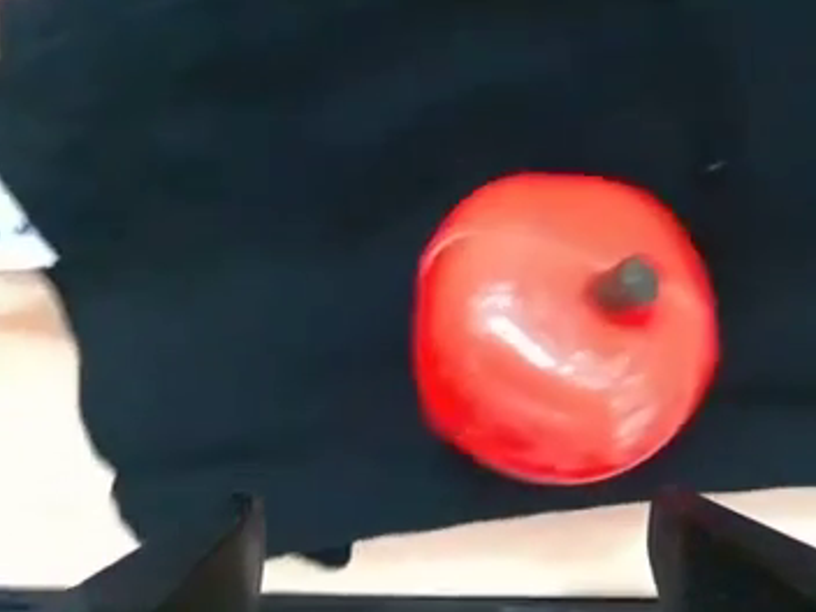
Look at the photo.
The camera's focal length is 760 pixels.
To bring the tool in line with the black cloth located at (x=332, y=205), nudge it left.
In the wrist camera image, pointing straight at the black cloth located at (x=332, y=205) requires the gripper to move up.
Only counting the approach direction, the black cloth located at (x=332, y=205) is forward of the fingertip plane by 7.3 centimeters.
